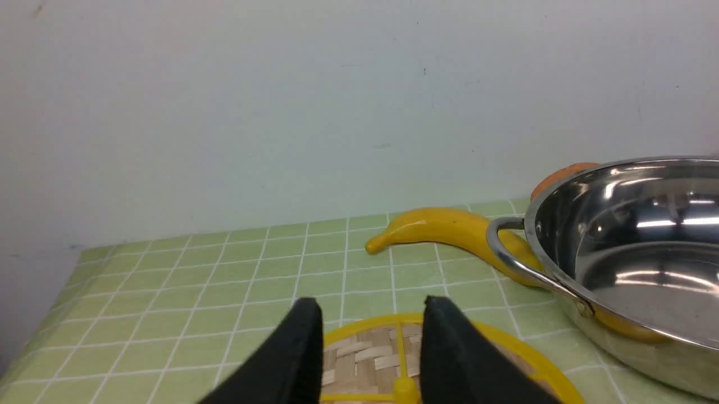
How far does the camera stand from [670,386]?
32.4cm

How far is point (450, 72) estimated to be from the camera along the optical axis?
529mm

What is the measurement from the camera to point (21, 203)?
0.58 m

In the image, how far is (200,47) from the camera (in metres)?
0.51

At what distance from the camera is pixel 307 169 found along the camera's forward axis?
572 millimetres

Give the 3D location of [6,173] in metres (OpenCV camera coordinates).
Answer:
(-0.397, -0.039, 0.568)

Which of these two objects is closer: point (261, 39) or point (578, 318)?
point (578, 318)

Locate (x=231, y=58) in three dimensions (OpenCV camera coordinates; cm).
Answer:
(-13.3, -15.3, 51.8)

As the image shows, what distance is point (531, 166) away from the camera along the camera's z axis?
0.58 metres

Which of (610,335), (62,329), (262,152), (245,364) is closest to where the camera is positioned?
(245,364)

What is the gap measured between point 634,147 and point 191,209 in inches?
19.83

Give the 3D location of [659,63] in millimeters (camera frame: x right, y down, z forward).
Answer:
(311, -151, 532)

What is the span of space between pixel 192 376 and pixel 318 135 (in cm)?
28.4

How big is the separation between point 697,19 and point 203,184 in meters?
0.55

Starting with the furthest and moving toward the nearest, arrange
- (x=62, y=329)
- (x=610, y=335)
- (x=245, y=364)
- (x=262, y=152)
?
(x=262, y=152) → (x=62, y=329) → (x=610, y=335) → (x=245, y=364)

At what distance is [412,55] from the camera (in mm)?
520

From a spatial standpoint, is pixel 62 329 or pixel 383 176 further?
pixel 383 176

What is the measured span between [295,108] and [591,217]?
1.025ft

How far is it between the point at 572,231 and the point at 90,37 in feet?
1.63

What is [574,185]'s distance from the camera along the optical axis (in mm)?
448

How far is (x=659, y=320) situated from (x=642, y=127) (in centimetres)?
26.1

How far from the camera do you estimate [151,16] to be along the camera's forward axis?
0.50 meters
